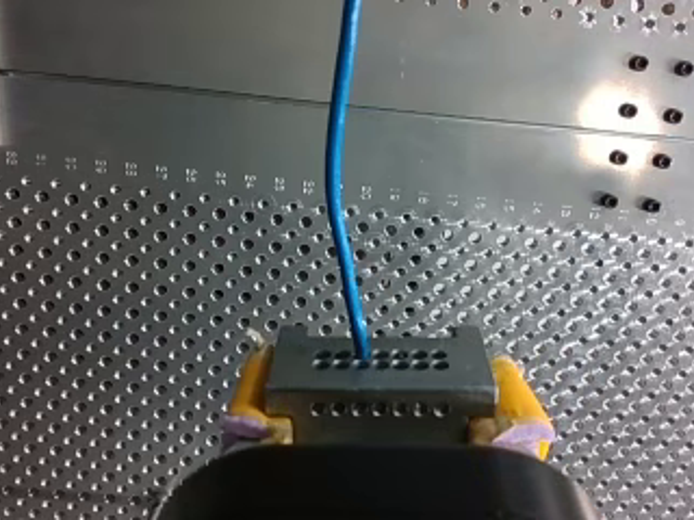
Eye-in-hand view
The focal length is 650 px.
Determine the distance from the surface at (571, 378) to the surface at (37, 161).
0.408 m
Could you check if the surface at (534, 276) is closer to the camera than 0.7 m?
Yes
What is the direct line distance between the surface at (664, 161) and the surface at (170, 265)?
0.348 m
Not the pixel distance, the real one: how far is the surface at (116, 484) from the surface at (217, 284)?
0.189 m
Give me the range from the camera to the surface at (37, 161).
0.452 m
